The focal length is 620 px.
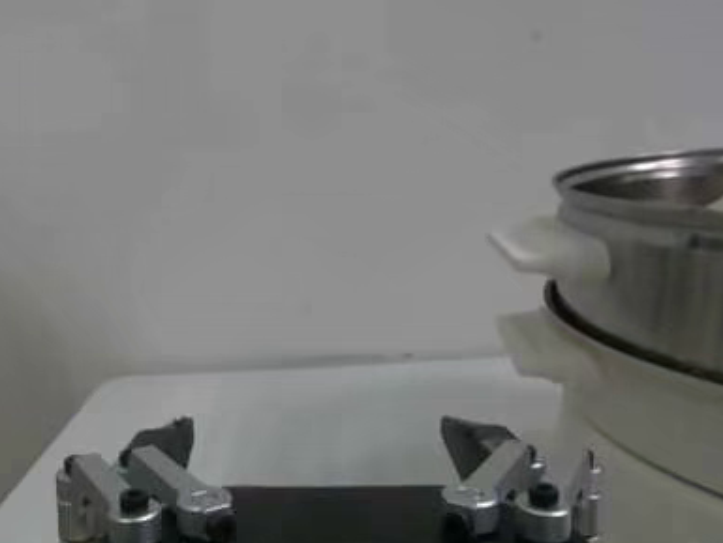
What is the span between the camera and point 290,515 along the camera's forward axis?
15.9 cm

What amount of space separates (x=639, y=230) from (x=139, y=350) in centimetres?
55.3

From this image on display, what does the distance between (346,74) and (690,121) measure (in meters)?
0.34

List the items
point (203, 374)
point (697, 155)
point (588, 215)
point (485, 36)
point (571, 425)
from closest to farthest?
point (588, 215), point (571, 425), point (697, 155), point (485, 36), point (203, 374)

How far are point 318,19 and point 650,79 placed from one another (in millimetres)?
323

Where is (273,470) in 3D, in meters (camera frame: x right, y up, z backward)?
(-0.071, -0.158, -0.482)

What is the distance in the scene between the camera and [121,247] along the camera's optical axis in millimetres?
650

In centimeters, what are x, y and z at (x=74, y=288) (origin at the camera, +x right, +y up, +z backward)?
(-32.3, -1.9, -65.9)

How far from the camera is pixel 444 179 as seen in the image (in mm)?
644

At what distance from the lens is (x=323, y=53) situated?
608 mm

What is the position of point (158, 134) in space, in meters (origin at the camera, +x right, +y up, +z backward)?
(-0.211, 0.142, -0.621)

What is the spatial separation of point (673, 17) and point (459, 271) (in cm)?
30.5

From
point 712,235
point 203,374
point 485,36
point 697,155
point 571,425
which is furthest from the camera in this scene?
point 203,374

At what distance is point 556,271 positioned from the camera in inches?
12.52

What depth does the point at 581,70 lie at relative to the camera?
0.62 meters

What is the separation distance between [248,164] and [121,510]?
0.52 metres

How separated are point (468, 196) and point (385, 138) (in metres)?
0.10

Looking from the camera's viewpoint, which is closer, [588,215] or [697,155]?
[588,215]

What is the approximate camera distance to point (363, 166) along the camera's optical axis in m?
0.64

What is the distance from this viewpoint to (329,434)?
1.754ft

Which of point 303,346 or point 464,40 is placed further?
point 303,346

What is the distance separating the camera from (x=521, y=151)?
2.099ft
